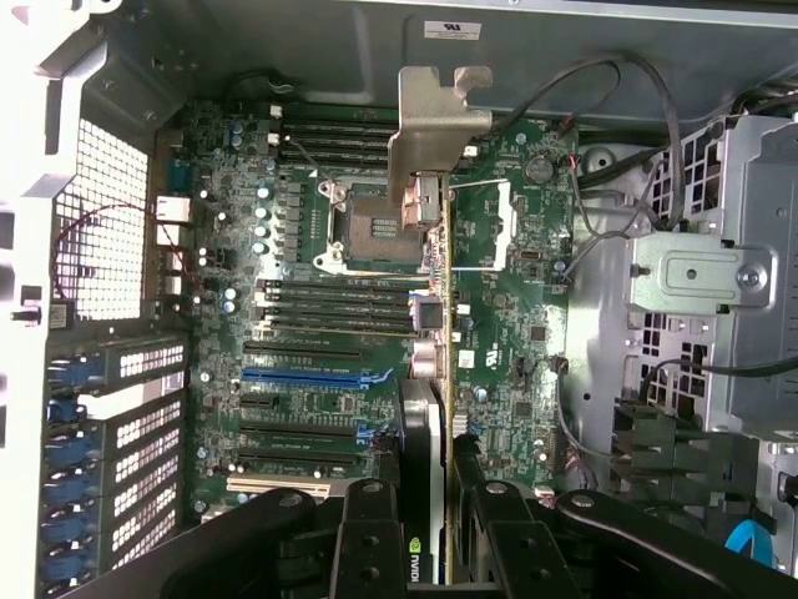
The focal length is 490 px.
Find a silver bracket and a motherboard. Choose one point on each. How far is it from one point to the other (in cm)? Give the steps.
Silver bracket: pixel (682, 273), depth ≈ 29.3 cm
Motherboard: pixel (319, 296), depth ≈ 37.0 cm
Offset across the image ≈ 23.0 cm
Depth offset = 37.0 - 29.3 = 7.7 cm
Distance = sqrt(offset across the image^2 + depth offset^2) = sqrt(23.0^2 + 7.7^2) = 24.3 cm
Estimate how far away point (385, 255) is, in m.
0.370
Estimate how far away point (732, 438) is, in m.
0.293
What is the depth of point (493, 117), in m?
0.368
